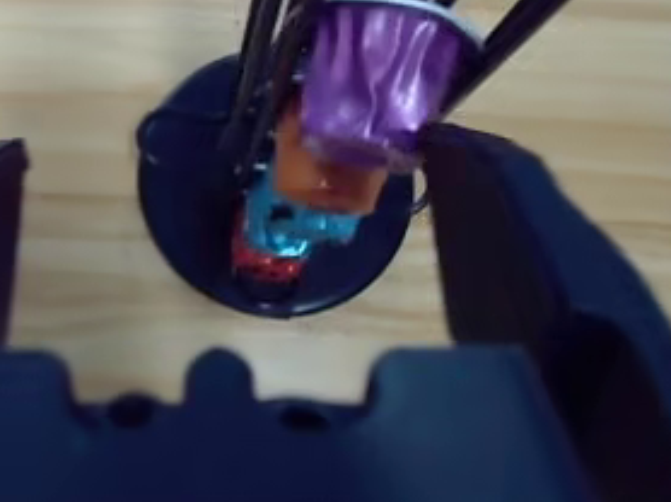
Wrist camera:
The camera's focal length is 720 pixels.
The direct distance between the spot at <597, 42> and the capsule rack near <189, 182> works out to 0.195 metres.
The direct distance between the spot at <645, 143> and the spot at <510, 119> works out to 0.059 metres.
The direct distance between the spot at <527, 170> and the spot at <160, 293> works out to 0.196 metres.
The direct distance between the spot at <450, 208> and the spot at <88, 237> works out to 0.193 metres.
The distance from the camera to the capsule rack near <189, 182> is 0.272 metres.
The camera depth at the spot at <510, 119> is 0.318 metres.
